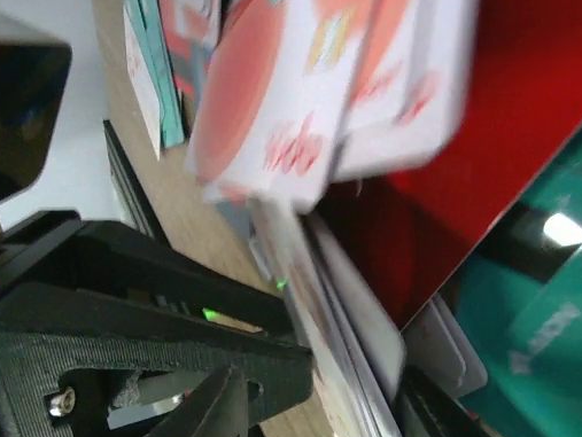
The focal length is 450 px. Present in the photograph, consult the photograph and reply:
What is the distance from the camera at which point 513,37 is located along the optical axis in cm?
6.5

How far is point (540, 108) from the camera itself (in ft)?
0.207

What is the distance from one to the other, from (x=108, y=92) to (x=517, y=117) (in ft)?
1.472

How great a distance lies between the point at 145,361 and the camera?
4.28 inches

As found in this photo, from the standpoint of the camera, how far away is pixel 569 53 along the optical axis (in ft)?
0.191

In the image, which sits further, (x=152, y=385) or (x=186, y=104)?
(x=186, y=104)

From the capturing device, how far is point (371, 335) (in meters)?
0.088

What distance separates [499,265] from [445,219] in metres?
0.013

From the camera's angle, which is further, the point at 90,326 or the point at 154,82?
the point at 154,82

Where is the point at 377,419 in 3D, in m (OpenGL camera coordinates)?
(0.016, -0.036, -0.079)

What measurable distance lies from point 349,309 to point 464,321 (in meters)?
0.023

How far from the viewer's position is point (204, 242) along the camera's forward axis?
253 mm

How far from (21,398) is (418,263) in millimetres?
95

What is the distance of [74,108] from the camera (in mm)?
526

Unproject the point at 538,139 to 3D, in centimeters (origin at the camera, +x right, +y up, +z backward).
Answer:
(3.7, 1.2, -6.4)

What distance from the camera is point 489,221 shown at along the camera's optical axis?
75 millimetres

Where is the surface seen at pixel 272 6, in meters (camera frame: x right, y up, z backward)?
(-0.004, 0.052, -0.111)

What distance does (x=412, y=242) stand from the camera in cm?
9.2

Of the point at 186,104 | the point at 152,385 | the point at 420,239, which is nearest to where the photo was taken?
the point at 420,239

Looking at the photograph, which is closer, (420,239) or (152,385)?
(420,239)

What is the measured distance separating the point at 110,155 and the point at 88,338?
1.632ft

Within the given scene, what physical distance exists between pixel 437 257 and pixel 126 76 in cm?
32.1

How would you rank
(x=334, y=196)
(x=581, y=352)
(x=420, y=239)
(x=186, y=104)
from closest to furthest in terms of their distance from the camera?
(x=581, y=352)
(x=420, y=239)
(x=334, y=196)
(x=186, y=104)
